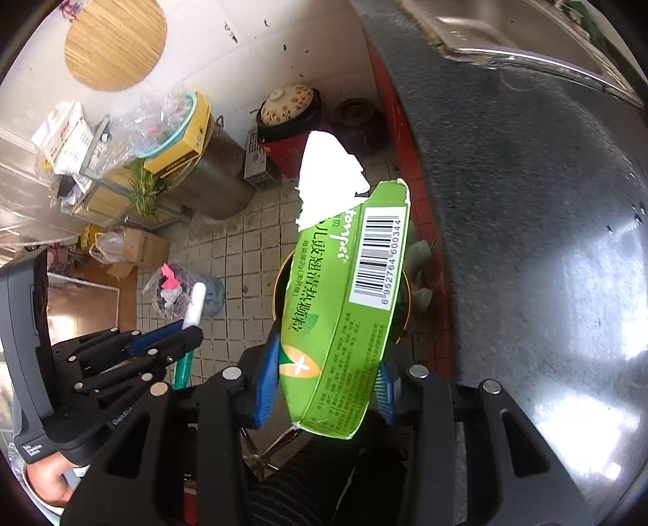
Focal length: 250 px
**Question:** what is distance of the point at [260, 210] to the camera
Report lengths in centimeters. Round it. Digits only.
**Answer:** 114

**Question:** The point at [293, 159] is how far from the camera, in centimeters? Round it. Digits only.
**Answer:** 96

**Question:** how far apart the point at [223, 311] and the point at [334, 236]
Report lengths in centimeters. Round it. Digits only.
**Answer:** 112

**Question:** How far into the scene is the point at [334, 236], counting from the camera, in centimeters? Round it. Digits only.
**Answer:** 11

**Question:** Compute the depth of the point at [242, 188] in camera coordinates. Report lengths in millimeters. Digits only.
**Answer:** 1077

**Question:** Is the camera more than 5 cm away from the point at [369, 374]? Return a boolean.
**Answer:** True

